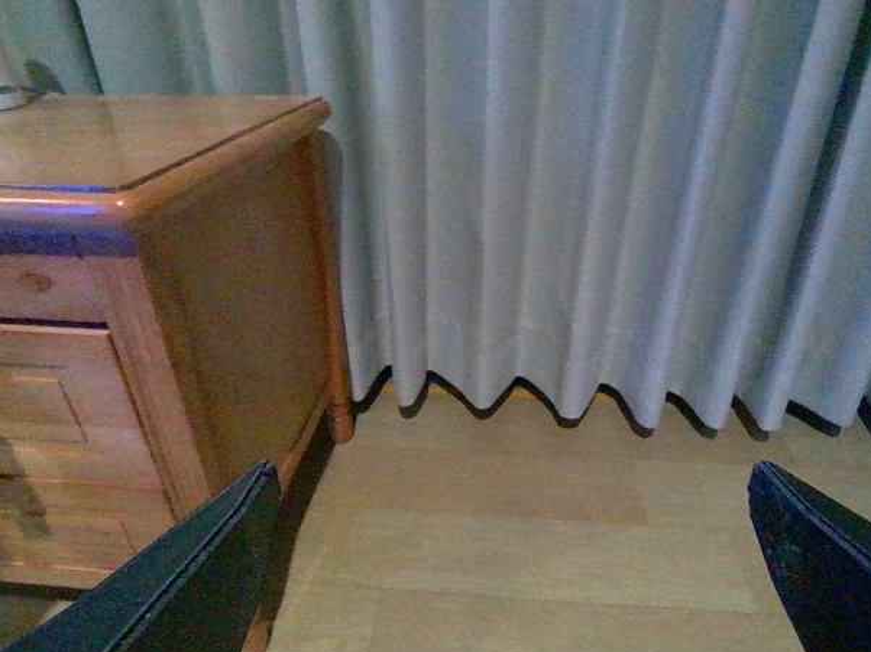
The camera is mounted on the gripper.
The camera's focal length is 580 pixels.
> How far must you still advance to be level with the round knob, in inches?
11.3 in.
> Looking at the image, how far left or right of the fingertips is the round knob, in inches?
Left by 11.9 in.
